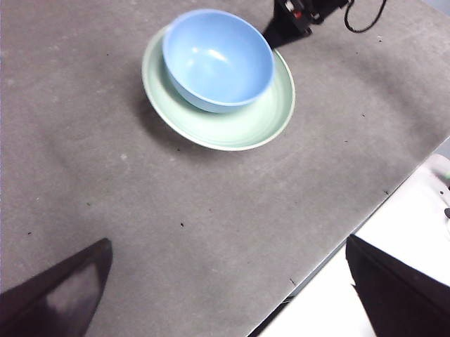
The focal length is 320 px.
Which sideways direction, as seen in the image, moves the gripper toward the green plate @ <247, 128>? right
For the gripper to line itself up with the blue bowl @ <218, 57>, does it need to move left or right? left
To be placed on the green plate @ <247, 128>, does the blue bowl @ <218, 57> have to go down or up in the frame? down
